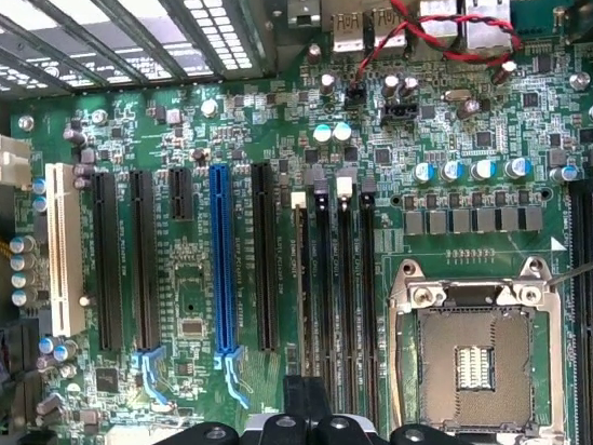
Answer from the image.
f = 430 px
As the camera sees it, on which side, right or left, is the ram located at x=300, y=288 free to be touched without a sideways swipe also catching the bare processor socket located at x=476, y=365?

left

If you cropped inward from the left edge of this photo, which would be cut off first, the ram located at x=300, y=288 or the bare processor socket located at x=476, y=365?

the ram

